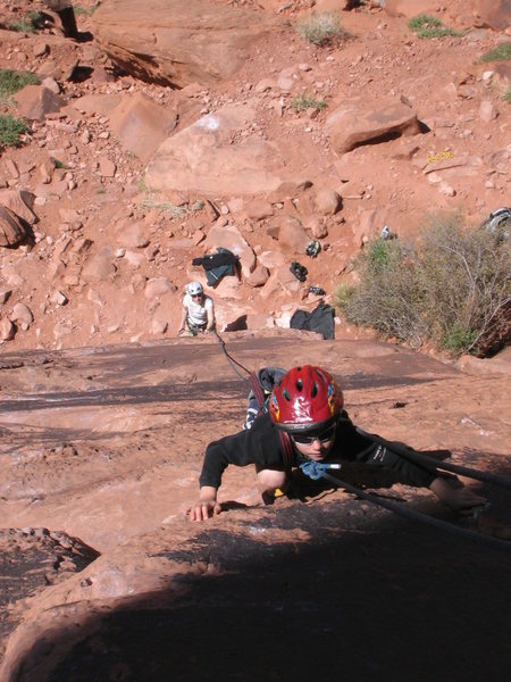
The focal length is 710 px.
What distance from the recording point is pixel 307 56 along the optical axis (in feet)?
52.8

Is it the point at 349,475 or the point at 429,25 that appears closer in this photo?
the point at 349,475

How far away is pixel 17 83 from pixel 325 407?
16560 millimetres

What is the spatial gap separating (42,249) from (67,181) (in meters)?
1.88

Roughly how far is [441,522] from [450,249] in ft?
24.2

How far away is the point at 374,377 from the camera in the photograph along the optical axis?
240 inches

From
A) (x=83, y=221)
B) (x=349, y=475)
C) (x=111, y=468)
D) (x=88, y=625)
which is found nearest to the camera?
(x=88, y=625)

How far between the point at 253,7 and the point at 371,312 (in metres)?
11.7

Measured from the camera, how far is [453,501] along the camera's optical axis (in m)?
2.76

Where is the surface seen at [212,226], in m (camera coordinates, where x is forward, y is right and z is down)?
(13.66, -0.82, -2.18)

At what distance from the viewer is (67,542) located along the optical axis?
3.21m

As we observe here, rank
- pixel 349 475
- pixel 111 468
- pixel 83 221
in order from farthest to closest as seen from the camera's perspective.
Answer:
pixel 83 221, pixel 111 468, pixel 349 475

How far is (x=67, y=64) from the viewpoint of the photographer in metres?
18.1

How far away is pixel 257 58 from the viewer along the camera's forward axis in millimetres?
16312

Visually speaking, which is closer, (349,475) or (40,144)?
(349,475)

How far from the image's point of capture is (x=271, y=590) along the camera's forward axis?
7.43ft

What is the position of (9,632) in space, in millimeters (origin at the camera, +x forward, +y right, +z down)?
(2395, -825, 977)

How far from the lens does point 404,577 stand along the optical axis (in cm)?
229

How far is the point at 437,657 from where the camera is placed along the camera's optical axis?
187cm

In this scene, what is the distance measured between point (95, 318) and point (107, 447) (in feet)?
28.2

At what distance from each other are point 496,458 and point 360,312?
7032mm

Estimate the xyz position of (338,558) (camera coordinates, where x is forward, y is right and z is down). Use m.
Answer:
(2.47, 0.29, 0.75)

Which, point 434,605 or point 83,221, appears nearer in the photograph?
point 434,605
